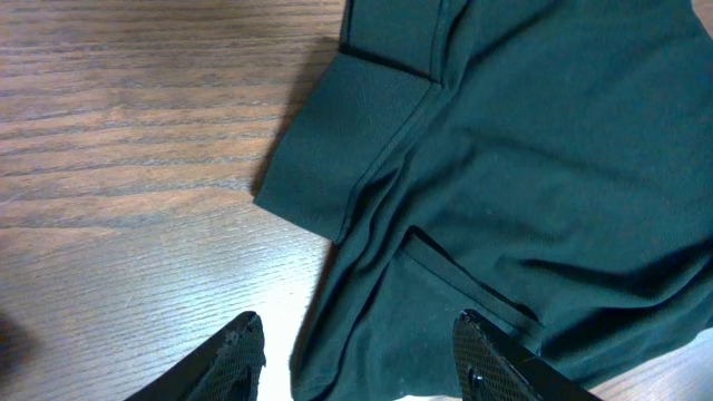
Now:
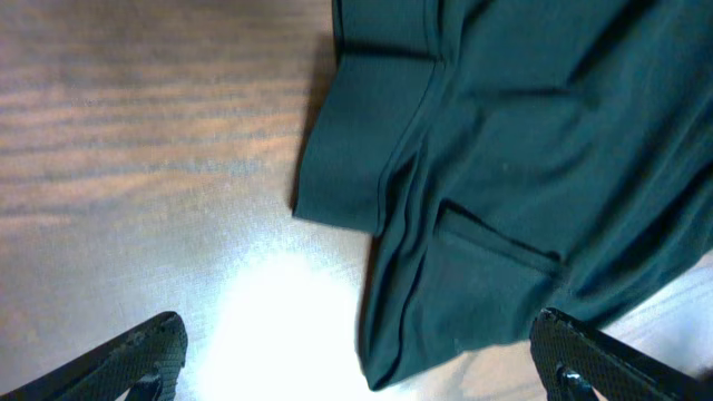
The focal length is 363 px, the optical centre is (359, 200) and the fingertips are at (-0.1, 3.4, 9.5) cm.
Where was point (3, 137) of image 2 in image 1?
[69, 153]
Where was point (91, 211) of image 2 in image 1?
[140, 223]
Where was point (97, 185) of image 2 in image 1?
[146, 199]
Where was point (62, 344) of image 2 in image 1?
[107, 348]
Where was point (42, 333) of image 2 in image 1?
[91, 337]
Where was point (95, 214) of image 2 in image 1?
[143, 226]
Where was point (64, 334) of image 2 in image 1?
[110, 339]
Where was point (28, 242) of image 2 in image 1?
[83, 251]
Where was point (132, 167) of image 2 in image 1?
[179, 184]
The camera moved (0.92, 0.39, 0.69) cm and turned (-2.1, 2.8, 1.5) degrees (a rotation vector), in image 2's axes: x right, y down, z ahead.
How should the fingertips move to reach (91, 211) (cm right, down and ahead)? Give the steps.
Same point in image 1: (140, 223)
Lens distortion: small
Corrected for the turn = (140, 223) rotated by (2.1, -2.8, -1.5) degrees = (116, 216)
Disparity in x = 116 − 91 = 25 px
Pixels from centre = 116 − 359 = -243 px
Depth = (focal length × move right − pixels from centre × move ahead) / disparity = (363 × 0.92 − (-243) × 0.69) / 25 = (333.96 − (-167.67)) / 25 = 501.63 / 25 = 20.1 cm
Right of the camera ≈ -15.0 cm
Down from the camera ≈ 0.6 cm
Offset = (right, down, depth) − fingertips = (-15.0, 0.6, 20.1) − (-0.1, 3.4, 9.5) = (-14.9, -2.8, 10.6) cm
Between the fingers? no
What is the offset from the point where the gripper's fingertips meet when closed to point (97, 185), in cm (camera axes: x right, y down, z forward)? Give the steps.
Same point in image 1: (146, 199)
Lens distortion: small
Corrected for the turn = (146, 199) rotated by (2.1, -2.8, -1.5) degrees = (121, 191)
Disparity in x = 121 − 97 = 24 px
Pixels from centre = 121 − 359 = -238 px
Depth = (focal length × move right − pixels from centre × move ahead) / disparity = (363 × 0.92 − (-238) × 0.69) / 24 = (333.96 − (-164.22)) / 24 = 498.18 / 24 = 20.8 cm
Right of the camera ≈ -15.2 cm
Down from the camera ≈ -0.9 cm
Offset = (right, down, depth) − fingertips = (-15.2, -0.9, 20.8) − (-0.1, 3.4, 9.5) = (-15.1, -4.3, 11.3) cm
Between the fingers? no
